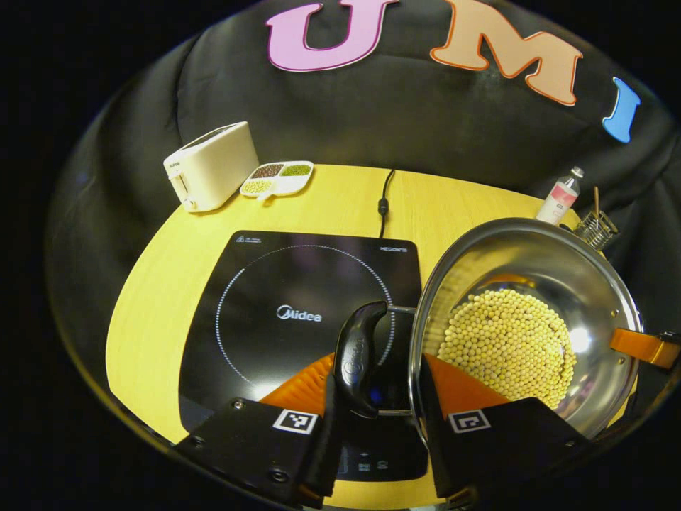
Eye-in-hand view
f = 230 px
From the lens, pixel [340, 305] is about 23.1 centimeters away.
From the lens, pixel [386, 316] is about 21.8 centimeters away.
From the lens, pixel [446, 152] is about 43.2 centimeters away.
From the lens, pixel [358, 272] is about 25.9 centimeters away.
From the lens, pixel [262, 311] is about 22.8 centimeters away.
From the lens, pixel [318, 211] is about 40.8 centimeters away.
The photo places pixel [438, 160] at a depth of 45.3 centimeters.
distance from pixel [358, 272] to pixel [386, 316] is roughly 6.9 centimeters
